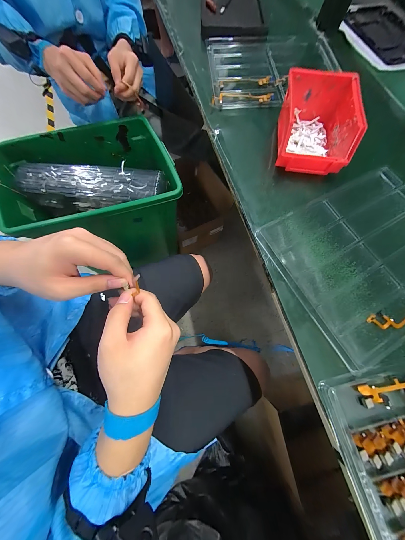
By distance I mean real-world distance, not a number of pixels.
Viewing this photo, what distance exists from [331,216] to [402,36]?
695 mm

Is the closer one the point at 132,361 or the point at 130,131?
the point at 132,361

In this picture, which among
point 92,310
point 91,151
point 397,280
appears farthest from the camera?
point 91,151

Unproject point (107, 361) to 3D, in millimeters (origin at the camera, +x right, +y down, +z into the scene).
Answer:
(-86, 83, 171)

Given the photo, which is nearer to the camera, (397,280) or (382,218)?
(397,280)

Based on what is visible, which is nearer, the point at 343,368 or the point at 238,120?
the point at 343,368

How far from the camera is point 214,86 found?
0.39 meters

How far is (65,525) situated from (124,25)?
1.02 metres

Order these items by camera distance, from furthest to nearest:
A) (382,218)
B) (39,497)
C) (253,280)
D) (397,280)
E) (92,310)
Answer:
1. (253,280)
2. (92,310)
3. (382,218)
4. (397,280)
5. (39,497)

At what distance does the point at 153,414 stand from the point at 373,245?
14.74 inches

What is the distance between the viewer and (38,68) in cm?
46.4

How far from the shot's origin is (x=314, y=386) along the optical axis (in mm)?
229

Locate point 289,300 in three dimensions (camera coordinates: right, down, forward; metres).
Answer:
(0.118, 0.042, 0.257)

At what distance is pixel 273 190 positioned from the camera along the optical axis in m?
0.32

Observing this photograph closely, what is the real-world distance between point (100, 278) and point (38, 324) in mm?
215

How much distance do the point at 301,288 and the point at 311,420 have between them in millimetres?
772

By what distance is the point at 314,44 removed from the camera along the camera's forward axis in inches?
18.75

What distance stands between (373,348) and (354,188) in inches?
10.06

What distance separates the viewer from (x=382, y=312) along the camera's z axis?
255mm

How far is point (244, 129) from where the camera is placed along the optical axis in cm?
36.5

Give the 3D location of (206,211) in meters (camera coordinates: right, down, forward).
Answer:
(0.023, -0.320, 1.024)

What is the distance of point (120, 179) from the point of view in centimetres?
54.2

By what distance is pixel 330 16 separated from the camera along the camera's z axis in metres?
0.46
